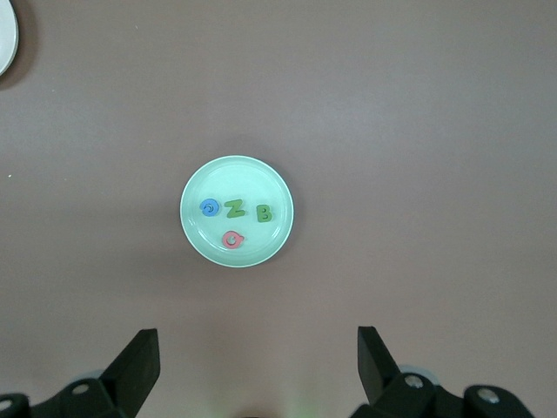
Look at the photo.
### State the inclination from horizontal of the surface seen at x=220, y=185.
2 degrees

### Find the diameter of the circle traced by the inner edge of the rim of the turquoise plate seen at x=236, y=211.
18.7 centimeters

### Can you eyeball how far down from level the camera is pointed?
81 degrees

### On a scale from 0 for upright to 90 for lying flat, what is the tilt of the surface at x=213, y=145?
90 degrees

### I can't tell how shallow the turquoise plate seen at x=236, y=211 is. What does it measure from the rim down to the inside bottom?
2.2 centimeters

